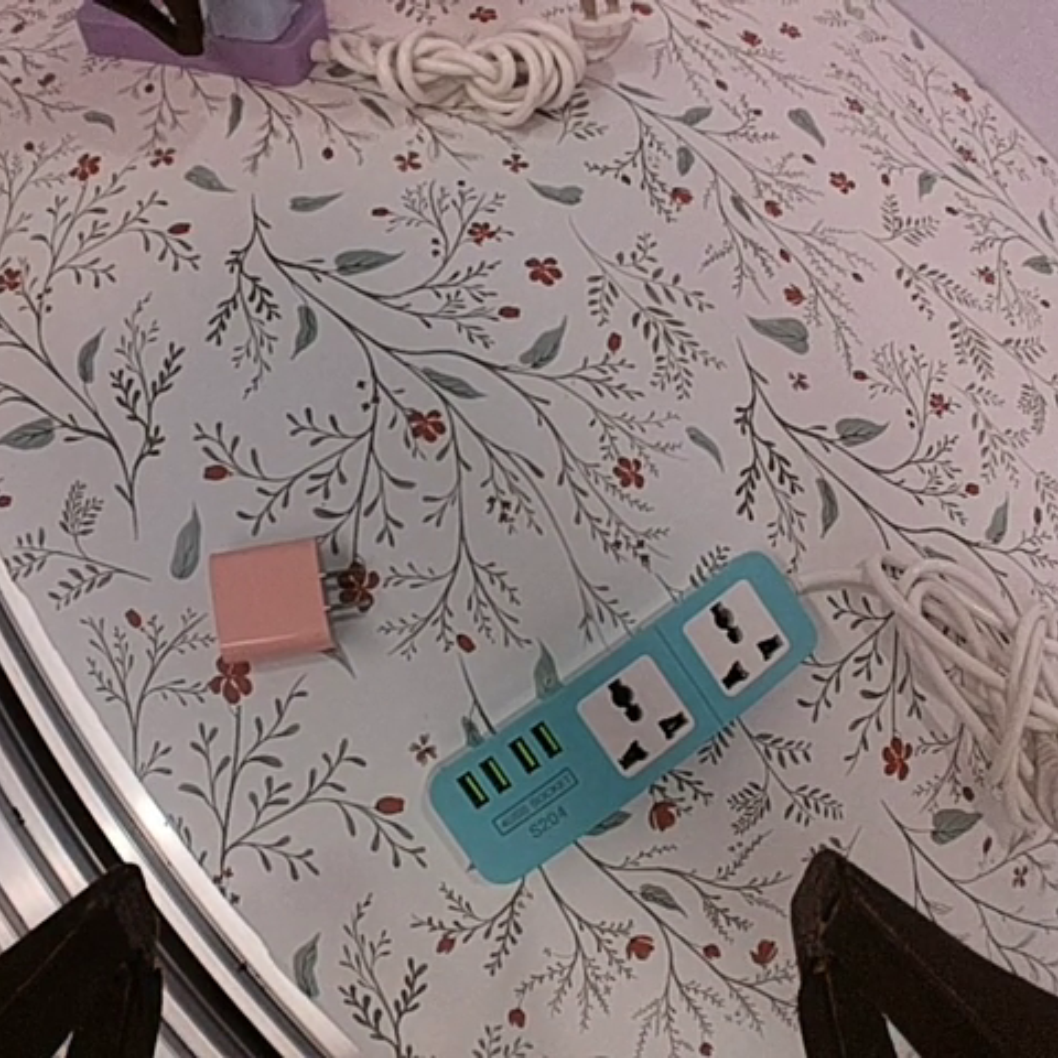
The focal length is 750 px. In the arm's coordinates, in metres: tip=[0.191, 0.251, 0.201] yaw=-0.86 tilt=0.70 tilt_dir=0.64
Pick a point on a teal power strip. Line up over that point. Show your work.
Teal power strip: pixel (567, 761)
Going straight down, the gripper lands at: (446, 798)
Gap right in the image ~ 0.043 m
Gap up in the image ~ 0.012 m
Image right, in the arm's axes = (cos(yaw), sin(yaw)) = (cos(-0.86), sin(-0.86)) = (0.652, -0.758)
Image up, in the arm's axes = (-sin(yaw), cos(yaw)) = (0.758, 0.652)
Move = gap right * image right + gap up * image up = 0.043 * (0.652, -0.758) + 0.012 * (0.758, 0.652) = (0.037, -0.025) m
New position = tip + move = (0.191, 0.251) + (0.037, -0.025) = (0.228, 0.226) m
Length of the move = sqrt(0.037**2 + (-0.025)**2) = 0.045 m
Lined up to begin with (within 0.02 m)? 0.045 >= 0.02, so no
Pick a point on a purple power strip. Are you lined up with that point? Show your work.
Purple power strip: pixel (278, 60)
Going straight down, the gripper lands at: (446, 798)
Gap right in the image ~ -0.088 m
Gap up in the image ~ 0.358 m
Image right, in the arm's axes = (cos(yaw), sin(yaw)) = (cos(-0.86), sin(-0.86)) = (0.652, -0.758)
Image up, in the arm's axes = (-sin(yaw), cos(yaw)) = (0.758, 0.652)
Move = gap right * image right + gap up * image up = -0.088 * (0.652, -0.758) + 0.358 * (0.758, 0.652) = (0.214, 0.300) m
New position = tip + move = (0.191, 0.251) + (0.214, 0.300) = (0.405, 0.551) m
Length of the move = sqrt(0.214**2 + 0.300**2) = 0.369 m
Lined up (within 0.02 m)? 0.369 >= 0.02, so no
